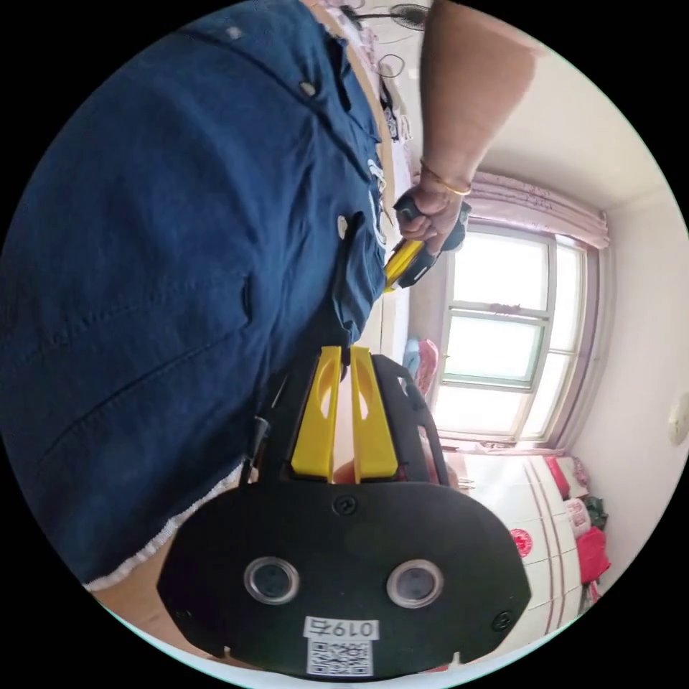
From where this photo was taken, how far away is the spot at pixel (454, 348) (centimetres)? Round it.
366
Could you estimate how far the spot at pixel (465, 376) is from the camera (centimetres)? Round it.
371
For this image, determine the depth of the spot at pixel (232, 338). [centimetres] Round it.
15
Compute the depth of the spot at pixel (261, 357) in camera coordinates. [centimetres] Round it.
20
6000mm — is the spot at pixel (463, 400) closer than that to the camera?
Yep
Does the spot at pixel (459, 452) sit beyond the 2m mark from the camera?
Yep
